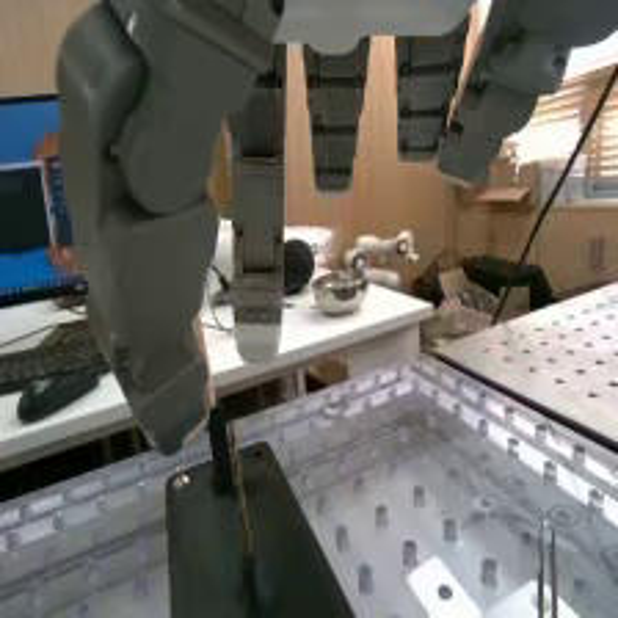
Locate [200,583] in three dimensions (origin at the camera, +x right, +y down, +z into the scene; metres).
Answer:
(-0.051, 0.094, 0.169)

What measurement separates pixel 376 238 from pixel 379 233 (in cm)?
23.4

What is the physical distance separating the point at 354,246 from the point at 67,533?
2.536m

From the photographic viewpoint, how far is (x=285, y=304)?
34.45 inches

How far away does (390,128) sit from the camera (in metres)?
2.927

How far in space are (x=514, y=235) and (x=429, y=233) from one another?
0.671m

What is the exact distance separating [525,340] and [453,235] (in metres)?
3.156

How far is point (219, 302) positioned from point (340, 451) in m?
0.758

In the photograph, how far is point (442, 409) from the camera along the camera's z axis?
0.287m

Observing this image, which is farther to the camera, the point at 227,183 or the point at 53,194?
the point at 227,183

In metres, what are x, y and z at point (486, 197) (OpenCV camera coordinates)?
(1.343, -0.643, 2.907)

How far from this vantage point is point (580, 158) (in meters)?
2.453

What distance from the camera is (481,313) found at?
87.98 inches

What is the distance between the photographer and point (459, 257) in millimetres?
3311

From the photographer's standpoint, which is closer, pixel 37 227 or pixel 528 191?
pixel 37 227

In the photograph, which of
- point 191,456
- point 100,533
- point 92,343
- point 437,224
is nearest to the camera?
point 100,533

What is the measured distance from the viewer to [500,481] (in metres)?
0.215

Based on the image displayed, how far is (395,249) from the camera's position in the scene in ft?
9.121

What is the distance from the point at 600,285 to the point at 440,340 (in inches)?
43.24

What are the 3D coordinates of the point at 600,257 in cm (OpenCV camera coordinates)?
(174.3, -22.7, 227.5)

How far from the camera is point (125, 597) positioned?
0.183 meters

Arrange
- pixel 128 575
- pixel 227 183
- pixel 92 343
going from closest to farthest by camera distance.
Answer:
pixel 128 575, pixel 92 343, pixel 227 183

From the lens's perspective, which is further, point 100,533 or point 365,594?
point 100,533
